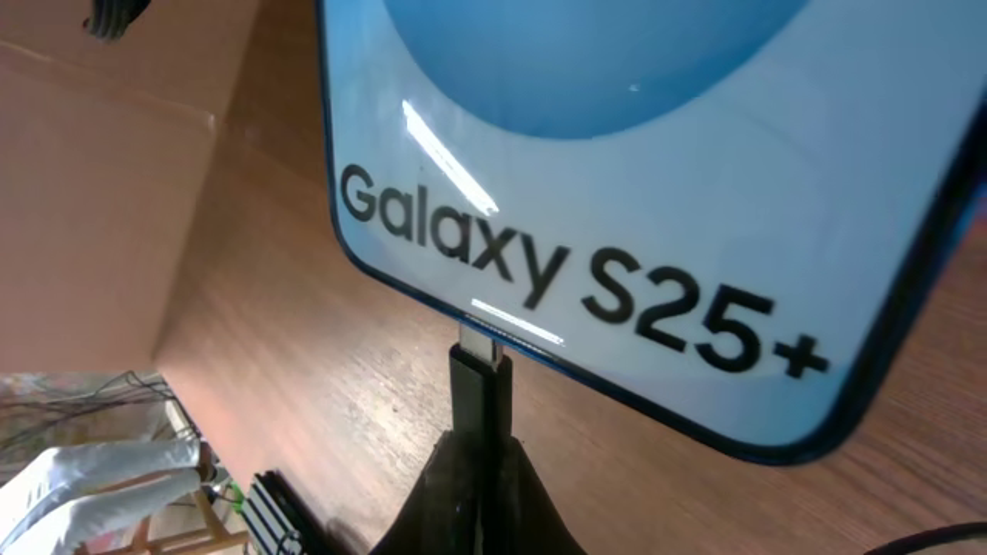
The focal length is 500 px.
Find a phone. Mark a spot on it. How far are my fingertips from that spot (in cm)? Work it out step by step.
Where the fingertips would meet: at (488, 459), depth ≈ 9.5 cm
Phone: at (653, 179), depth ≈ 4.8 cm
Forward = object depth - fingertip depth = 4.8 - 9.5 = -4.7 cm
Right of the fingertips ≈ 1.6 cm
Down from the fingertips ≈ -4.4 cm
Straight-line distance = √(forward² + right² + down²) = √((-4.7)² + 1.6² + (-4.4)²) = 6.6 cm
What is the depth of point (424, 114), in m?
0.064
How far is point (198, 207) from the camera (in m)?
0.731
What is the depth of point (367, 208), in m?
0.077
